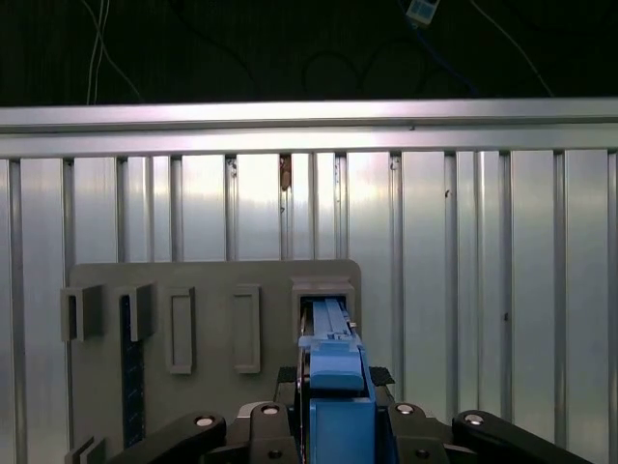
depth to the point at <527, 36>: 111.1 centimetres.
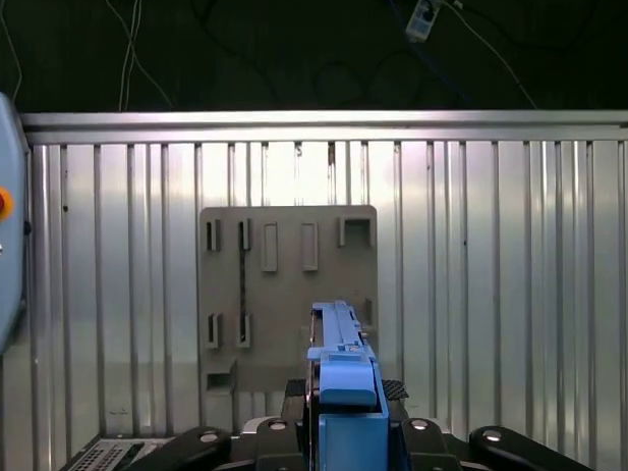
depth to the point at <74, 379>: 47.6 centimetres.
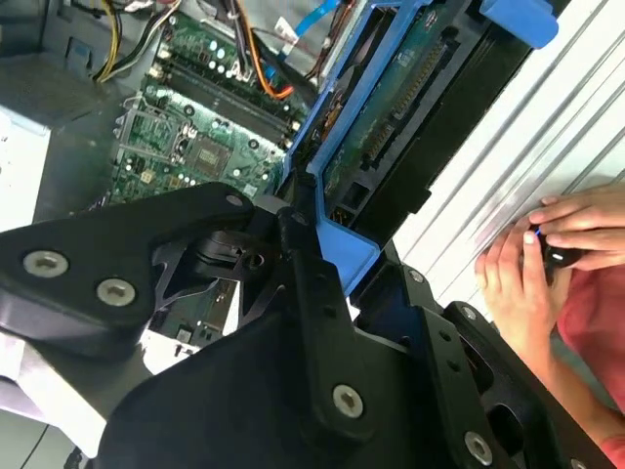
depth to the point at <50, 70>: 35.1 centimetres.
